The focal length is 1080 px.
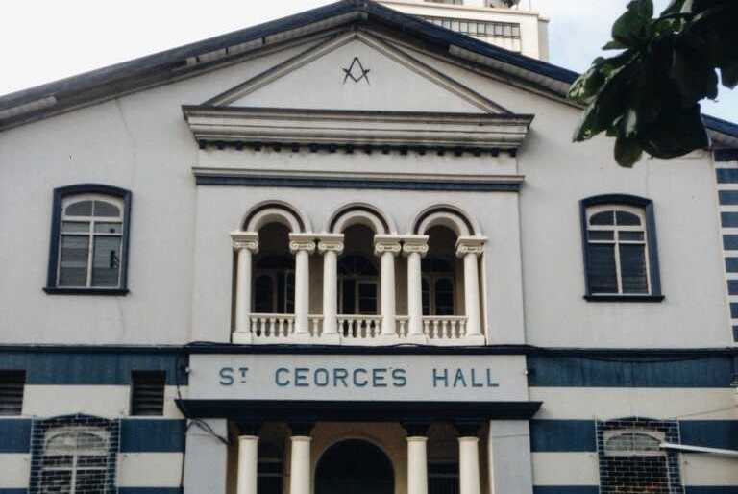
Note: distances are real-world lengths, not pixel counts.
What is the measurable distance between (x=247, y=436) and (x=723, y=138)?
10367 millimetres

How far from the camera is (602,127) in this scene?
514cm

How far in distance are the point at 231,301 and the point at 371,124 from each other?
13.3 ft

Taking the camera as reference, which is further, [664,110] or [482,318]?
[482,318]

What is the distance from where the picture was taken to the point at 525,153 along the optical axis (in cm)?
2020

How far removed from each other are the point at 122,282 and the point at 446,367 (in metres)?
5.80

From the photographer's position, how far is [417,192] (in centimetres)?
1964

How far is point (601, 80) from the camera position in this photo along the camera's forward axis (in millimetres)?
5152

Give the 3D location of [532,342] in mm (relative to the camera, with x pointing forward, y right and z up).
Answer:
(19094, 2895, -1690)

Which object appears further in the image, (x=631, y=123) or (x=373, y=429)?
(x=373, y=429)

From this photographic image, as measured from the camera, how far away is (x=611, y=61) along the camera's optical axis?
16.9 feet

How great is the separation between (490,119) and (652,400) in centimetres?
578

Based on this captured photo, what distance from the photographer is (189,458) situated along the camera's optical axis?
17875 mm

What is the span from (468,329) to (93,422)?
21.6ft

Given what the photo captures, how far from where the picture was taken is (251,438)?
59.3ft

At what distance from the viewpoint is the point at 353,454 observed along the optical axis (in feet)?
65.2

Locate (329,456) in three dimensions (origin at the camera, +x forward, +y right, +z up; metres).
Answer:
(19.80, -0.73, -3.85)

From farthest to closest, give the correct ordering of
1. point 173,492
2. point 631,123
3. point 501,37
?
point 501,37
point 173,492
point 631,123

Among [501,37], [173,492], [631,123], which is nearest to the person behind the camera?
[631,123]

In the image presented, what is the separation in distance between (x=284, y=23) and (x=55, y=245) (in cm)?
577

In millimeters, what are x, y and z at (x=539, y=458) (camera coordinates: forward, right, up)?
(18469, 2915, -3622)

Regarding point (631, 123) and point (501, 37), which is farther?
point (501, 37)

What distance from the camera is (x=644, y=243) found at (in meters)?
19.9
